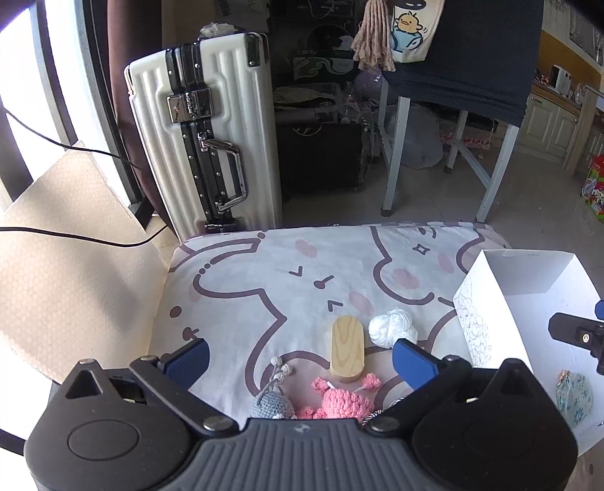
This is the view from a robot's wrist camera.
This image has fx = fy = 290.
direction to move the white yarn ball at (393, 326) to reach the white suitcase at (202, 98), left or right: left
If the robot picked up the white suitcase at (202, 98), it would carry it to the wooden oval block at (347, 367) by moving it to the right in the frame.
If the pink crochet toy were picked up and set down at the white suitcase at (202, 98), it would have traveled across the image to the left.
